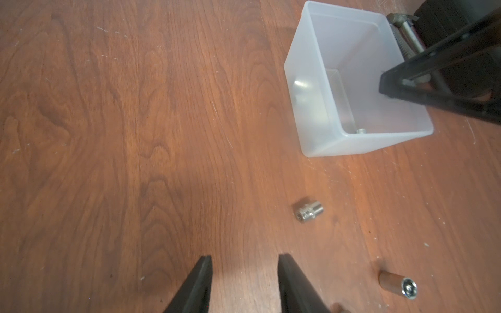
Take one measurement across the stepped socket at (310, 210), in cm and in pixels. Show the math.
Physical span ≈ 2.9 cm
Opposite edges: (296, 216), (322, 206)
Span in the image = √((322 - 296)² + (216 - 206)²) = 28 px
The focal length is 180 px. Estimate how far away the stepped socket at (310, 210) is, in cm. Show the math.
Distance = focal length × physical span / span in the image = 180 × 2.9 / 28 = 18.6 cm
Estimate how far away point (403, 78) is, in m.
0.17
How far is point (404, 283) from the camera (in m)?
0.17
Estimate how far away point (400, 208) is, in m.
0.23
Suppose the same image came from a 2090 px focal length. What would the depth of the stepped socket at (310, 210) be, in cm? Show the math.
Distance = focal length × physical span / span in the image = 2090 × 2.9 / 28 = 216.5 cm
